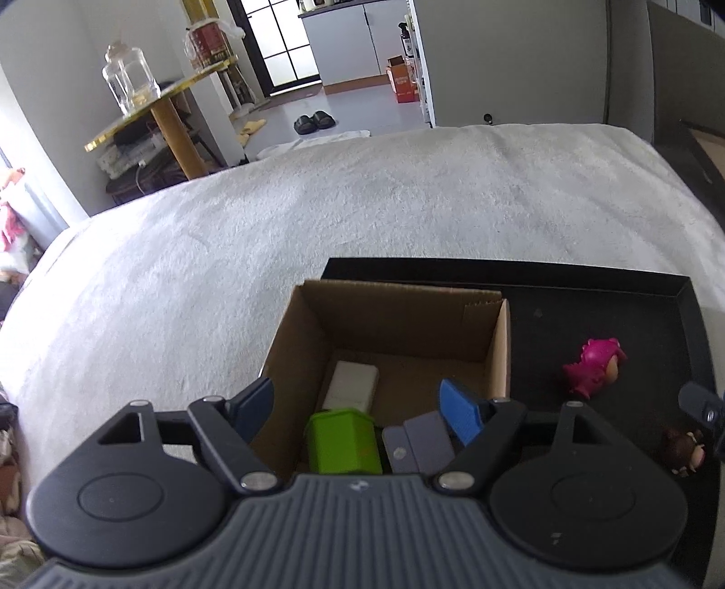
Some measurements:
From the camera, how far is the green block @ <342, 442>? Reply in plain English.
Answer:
Depth: 0.211 metres.
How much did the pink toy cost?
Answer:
The photo doesn't show the toy's price, so I can't tell.
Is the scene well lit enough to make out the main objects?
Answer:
Yes, the scene is bright enough to see the main objects clearly.
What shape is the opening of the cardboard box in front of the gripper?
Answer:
Roughly rectangular
